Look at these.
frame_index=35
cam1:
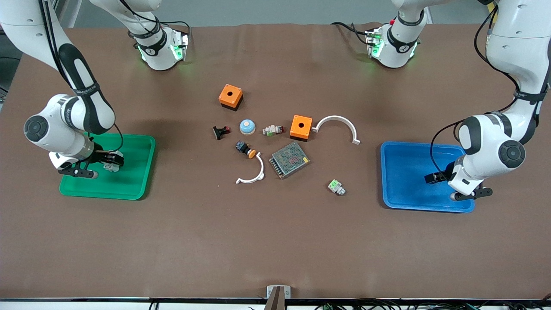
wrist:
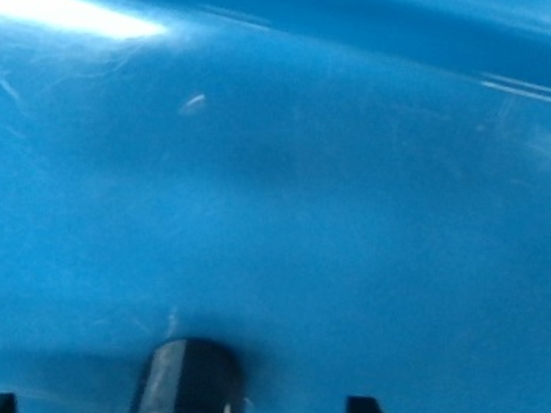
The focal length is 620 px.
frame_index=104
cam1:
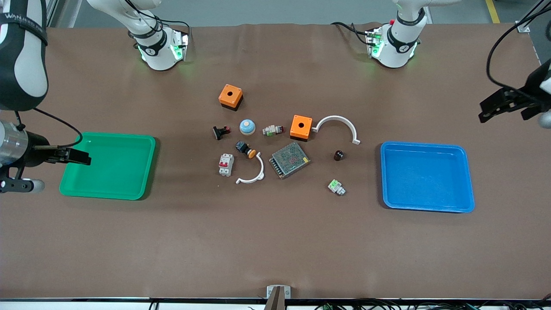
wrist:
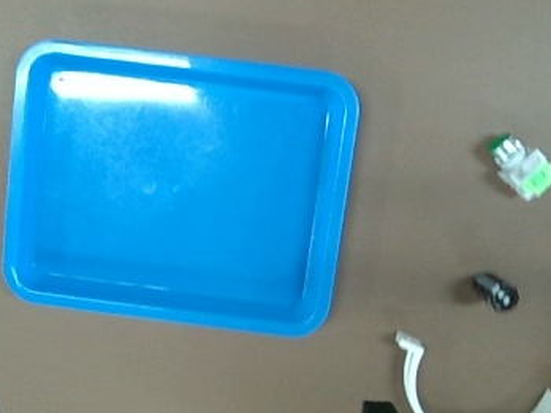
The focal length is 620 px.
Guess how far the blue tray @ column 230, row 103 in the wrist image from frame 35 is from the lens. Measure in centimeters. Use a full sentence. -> The blue tray @ column 230, row 103 in the wrist image from frame 35 sits 15.7 cm from the camera.
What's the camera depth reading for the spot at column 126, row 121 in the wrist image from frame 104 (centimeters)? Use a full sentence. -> By my estimate, the spot at column 126, row 121 in the wrist image from frame 104 is 61.1 cm from the camera.
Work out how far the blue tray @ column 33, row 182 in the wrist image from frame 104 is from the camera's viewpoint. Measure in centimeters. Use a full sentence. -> Measured from the camera, the blue tray @ column 33, row 182 in the wrist image from frame 104 is 60.6 cm away.
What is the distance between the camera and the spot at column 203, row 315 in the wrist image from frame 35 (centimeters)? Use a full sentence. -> The camera sees the spot at column 203, row 315 in the wrist image from frame 35 at a depth of 17.0 cm.
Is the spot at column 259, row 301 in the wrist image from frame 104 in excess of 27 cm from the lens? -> Yep
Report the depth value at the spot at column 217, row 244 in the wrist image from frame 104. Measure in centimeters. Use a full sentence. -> Measured from the camera, the spot at column 217, row 244 in the wrist image from frame 104 is 63.5 cm away.
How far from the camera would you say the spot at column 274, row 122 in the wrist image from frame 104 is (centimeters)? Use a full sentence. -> The distance from the camera to the spot at column 274, row 122 in the wrist image from frame 104 is 62.1 cm.
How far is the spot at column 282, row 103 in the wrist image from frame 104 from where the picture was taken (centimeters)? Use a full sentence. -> From the lens, the spot at column 282, row 103 in the wrist image from frame 104 is about 61.8 cm away.
